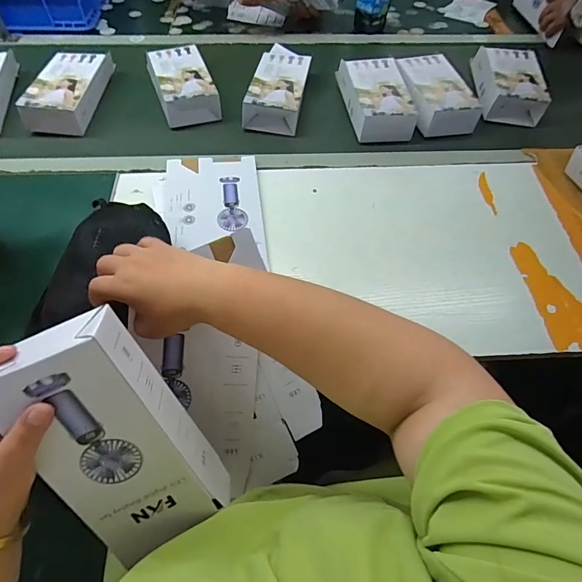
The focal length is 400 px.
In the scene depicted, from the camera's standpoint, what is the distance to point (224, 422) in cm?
46.8

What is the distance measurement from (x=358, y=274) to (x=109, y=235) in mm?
333

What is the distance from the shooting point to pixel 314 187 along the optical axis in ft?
2.11

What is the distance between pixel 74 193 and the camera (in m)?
0.63

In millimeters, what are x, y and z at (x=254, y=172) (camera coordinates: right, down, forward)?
(-59, -191, 645)

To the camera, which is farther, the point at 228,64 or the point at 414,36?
the point at 414,36

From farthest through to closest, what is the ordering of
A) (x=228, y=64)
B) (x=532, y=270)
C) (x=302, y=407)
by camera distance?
1. (x=228, y=64)
2. (x=532, y=270)
3. (x=302, y=407)

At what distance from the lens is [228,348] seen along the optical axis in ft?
1.51

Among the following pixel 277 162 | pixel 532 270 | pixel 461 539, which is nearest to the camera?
pixel 461 539

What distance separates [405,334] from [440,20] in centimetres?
95.2

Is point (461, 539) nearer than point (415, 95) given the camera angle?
Yes

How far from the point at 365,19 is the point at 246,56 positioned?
0.29 metres

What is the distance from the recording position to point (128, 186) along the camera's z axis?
0.64m

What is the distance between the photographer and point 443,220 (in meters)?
0.61

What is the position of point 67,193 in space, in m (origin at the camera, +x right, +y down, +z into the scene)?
(-0.351, -0.153, 0.627)

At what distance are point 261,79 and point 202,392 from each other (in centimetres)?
56.6

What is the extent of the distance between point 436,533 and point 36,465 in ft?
0.93

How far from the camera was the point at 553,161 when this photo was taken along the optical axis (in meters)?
0.67

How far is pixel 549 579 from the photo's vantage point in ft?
0.61

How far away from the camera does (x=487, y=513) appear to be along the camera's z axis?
0.734ft

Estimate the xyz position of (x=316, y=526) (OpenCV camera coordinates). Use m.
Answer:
(0.019, 0.178, 0.301)

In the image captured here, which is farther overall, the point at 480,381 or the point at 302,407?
the point at 302,407

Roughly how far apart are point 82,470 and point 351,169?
0.56m
